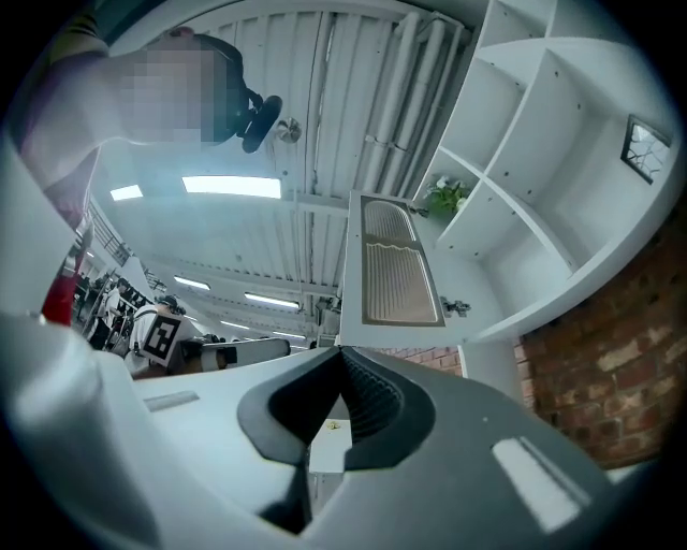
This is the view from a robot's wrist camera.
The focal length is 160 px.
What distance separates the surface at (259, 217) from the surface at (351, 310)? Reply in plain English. The estimated distance from the surface at (351, 310) to the surface at (259, 217) is 2.25 meters.
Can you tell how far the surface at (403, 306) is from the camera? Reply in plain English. The surface at (403, 306) appears at a camera distance of 0.38 meters.
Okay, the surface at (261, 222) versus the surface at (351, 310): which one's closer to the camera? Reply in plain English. Comparing the surface at (261, 222) with the surface at (351, 310), the nearer to the camera is the surface at (351, 310).
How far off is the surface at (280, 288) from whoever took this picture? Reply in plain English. From the lens, the surface at (280, 288) is about 3.21 meters away.
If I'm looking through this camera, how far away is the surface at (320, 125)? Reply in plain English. The camera sees the surface at (320, 125) at a depth of 1.19 meters.
